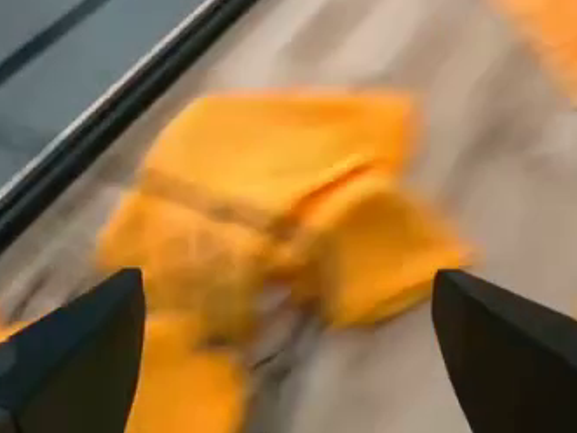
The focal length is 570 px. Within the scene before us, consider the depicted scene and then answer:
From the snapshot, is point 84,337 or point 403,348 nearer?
point 84,337

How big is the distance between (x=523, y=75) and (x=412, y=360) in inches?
10.27

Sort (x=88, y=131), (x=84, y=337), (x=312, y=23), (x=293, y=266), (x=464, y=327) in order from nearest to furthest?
(x=84, y=337), (x=464, y=327), (x=293, y=266), (x=88, y=131), (x=312, y=23)

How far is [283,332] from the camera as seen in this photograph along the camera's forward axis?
0.346 metres

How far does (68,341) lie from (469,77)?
44.6cm

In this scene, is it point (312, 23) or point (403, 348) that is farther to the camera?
point (312, 23)

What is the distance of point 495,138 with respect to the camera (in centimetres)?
43.0

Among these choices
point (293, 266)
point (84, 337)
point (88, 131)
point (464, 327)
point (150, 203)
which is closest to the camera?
point (84, 337)

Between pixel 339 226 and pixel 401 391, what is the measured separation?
3.94 inches

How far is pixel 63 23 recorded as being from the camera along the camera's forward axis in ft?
5.705

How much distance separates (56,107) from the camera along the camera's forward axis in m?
1.557

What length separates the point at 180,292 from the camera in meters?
0.335

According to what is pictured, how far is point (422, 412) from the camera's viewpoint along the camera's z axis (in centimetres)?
32.5

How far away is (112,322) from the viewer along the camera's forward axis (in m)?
0.083

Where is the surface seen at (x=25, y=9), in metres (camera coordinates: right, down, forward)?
(-0.875, -0.687, 1.778)

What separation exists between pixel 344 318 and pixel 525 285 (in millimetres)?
121

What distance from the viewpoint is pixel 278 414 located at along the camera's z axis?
12.62 inches

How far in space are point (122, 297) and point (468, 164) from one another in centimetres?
36.6

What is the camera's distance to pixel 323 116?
410mm

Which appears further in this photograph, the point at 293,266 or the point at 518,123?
the point at 518,123

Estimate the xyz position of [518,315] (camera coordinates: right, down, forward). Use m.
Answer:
(0.034, 0.014, 0.087)

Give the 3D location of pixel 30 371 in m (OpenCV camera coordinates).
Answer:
(-0.030, 0.018, 0.065)

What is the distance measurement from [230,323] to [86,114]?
206mm
